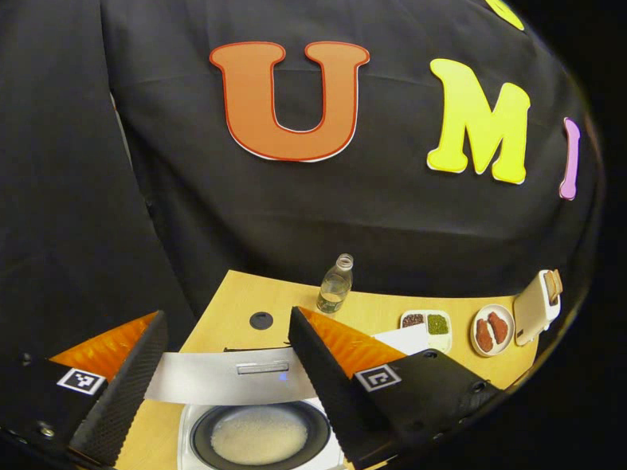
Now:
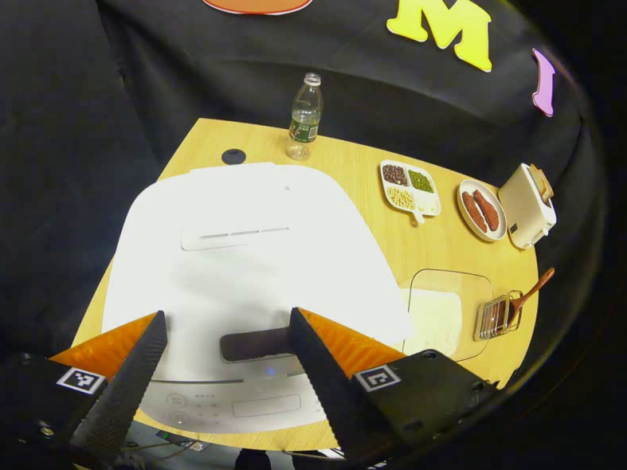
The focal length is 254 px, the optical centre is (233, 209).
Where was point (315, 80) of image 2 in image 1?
[347, 265]
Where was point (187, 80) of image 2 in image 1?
[218, 229]
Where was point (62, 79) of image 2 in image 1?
[90, 217]
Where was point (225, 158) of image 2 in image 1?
[253, 323]
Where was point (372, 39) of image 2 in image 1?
[410, 181]
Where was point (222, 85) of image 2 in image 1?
[254, 240]
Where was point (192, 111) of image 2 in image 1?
[223, 261]
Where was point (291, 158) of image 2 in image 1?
hidden
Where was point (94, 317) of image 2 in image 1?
[131, 448]
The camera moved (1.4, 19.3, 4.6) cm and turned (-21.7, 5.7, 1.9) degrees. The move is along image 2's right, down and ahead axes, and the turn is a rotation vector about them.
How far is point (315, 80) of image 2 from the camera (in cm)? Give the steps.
Same point in image 1: (347, 265)
Lens distortion: too large to triangulate
Depth ≈ 37.7 cm
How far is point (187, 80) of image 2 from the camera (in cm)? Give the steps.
Same point in image 1: (218, 229)
Lens distortion: too large to triangulate
Depth ≈ 56.4 cm
